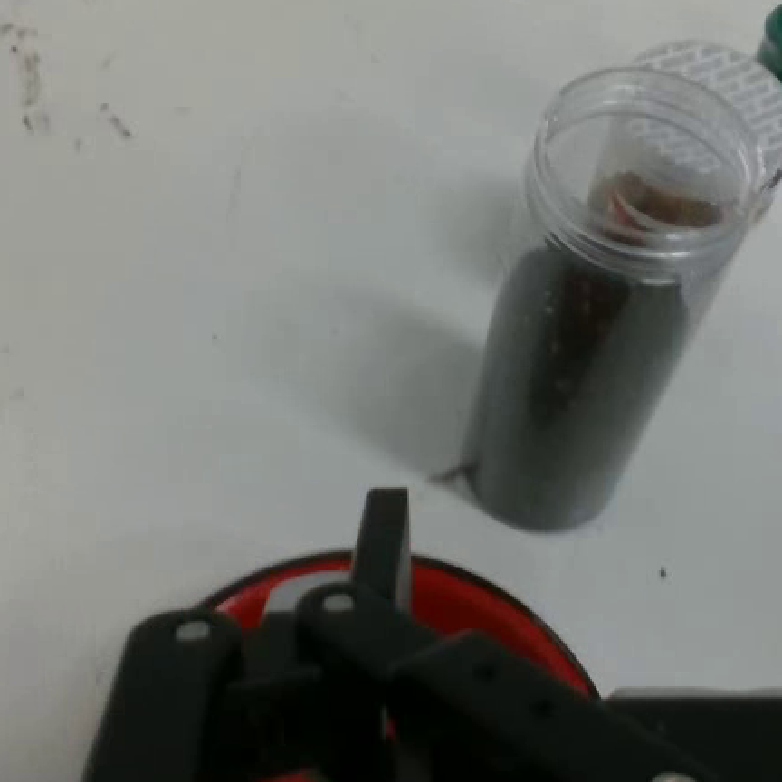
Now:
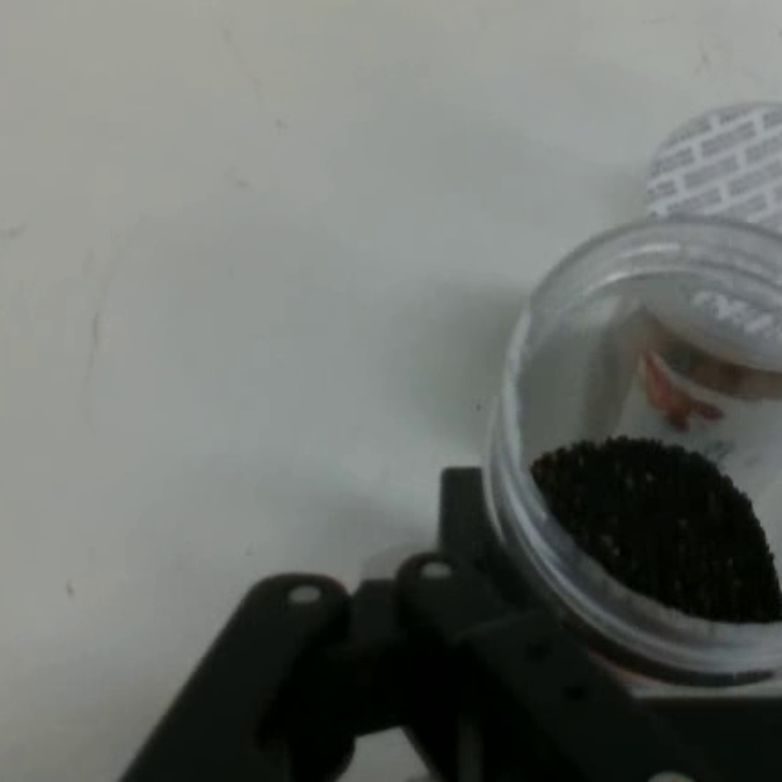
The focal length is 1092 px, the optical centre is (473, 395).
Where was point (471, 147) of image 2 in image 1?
[512, 90]
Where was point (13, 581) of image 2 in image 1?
[174, 329]
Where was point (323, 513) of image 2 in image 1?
[386, 313]
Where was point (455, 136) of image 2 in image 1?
[501, 81]
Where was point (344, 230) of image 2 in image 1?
[416, 135]
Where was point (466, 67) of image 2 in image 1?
[514, 35]
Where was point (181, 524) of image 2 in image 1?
[289, 308]
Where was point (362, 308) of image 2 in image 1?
[424, 187]
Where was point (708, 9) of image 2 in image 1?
[697, 14]
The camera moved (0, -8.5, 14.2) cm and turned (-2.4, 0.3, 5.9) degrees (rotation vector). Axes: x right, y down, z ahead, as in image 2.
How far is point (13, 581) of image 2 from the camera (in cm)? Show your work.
In image 1: (174, 329)
Lens distortion: small
Corrected for the turn = (174, 329) rotated by (2.4, -0.3, -5.9) degrees = (159, 314)
Parallax in y = 314 - 581 = -267 px
Pixels from centre = 314 - 395 = -81 px
Depth = (focal length · move down - pixels from centre · move ahead) / parallax = (1092 · (-8.5) - (-81) · 14.2) / (-267) = (-9282 - (-1150.2)) / (-267) = -8131.8 / (-267) = 30.5 cm
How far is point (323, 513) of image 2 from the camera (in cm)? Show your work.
In image 1: (386, 313)
Lens distortion: small
Corrected for the turn = (386, 313) rotated by (2.4, -0.3, -5.9) degrees = (370, 277)
Parallax in y = 277 - 513 = -236 px
Pixels from centre = 277 - 395 = -118 px
Depth = (focal length · move down - pixels from centre · move ahead) / parallax = (1092 · (-8.5) - (-118) · 14.2) / (-236) = (-9282 - (-1675.6)) / (-236) = -7606.4 / (-236) = 32.2 cm
